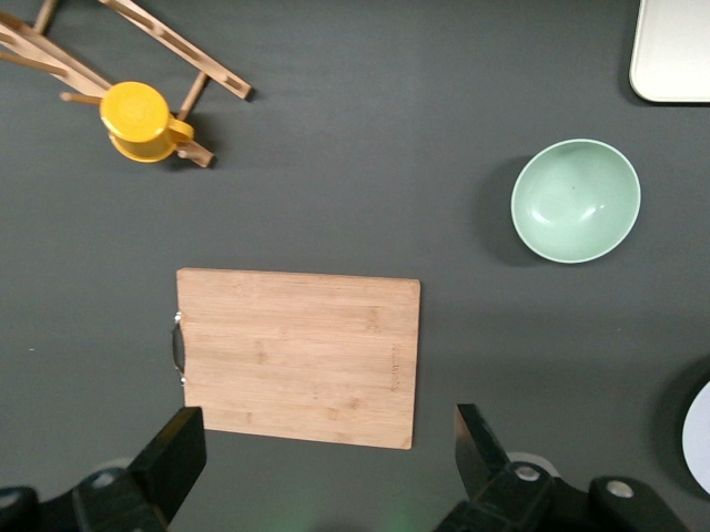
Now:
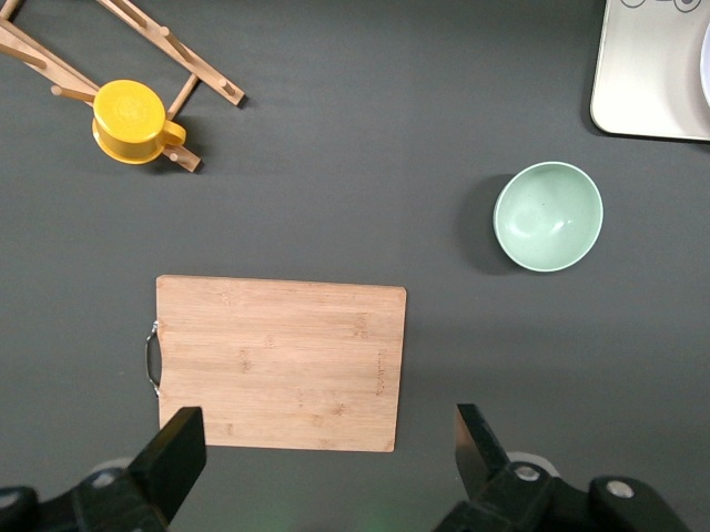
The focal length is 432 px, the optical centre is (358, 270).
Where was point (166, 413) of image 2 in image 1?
[191, 400]
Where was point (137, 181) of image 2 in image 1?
[156, 178]
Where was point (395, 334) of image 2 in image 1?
[409, 328]
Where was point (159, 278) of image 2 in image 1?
[179, 271]
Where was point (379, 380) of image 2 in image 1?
[394, 376]
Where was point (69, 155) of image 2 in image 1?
[97, 157]
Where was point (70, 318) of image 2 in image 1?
[105, 308]
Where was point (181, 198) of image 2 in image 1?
[197, 194]
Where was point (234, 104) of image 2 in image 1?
[242, 98]
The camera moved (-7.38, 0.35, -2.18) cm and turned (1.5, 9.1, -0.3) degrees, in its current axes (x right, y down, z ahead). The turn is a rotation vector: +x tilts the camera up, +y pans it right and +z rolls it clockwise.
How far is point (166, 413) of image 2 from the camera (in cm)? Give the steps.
In image 1: (191, 400)
Lens distortion: small
With the camera's turn undone = (191, 400) rotated by (-1.5, -9.1, 0.3) degrees = (103, 422)
Shift in x = 103 - 166 = -63 px
Pixels from centre = 103 - 358 = -255 px
Depth = (focal length * move right - pixels from centre * move ahead) / shift = (432 * (-7.38) - (-255) * (-2.18)) / (-63) = (-3188.16 - 555.9) / (-63) = -3744.06 / (-63) = 59.4 cm
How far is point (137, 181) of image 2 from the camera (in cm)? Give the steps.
In image 1: (156, 178)
Lens distortion: small
With the camera's turn undone = (156, 178) rotated by (-1.5, -9.1, 0.3) degrees = (67, 180)
Shift in x = 67 - 137 = -70 px
Pixels from centre = 67 - 358 = -291 px
Depth = (focal length * move right - pixels from centre * move ahead) / shift = (432 * (-7.38) - (-291) * (-2.18)) / (-70) = (-3188.16 - 634.38) / (-70) = -3822.54 / (-70) = 54.6 cm
